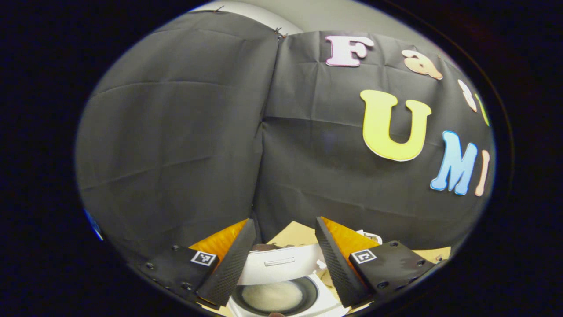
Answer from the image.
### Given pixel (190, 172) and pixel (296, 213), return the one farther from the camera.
pixel (296, 213)

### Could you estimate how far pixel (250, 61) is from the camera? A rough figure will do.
about 0.59 meters

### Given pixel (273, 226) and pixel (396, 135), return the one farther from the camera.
pixel (273, 226)

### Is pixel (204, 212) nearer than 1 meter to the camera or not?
yes

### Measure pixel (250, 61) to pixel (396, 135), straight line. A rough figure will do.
about 0.87 meters

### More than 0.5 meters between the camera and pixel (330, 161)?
yes

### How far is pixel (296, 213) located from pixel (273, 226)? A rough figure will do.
about 0.24 meters

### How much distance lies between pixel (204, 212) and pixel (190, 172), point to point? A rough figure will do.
about 0.27 meters

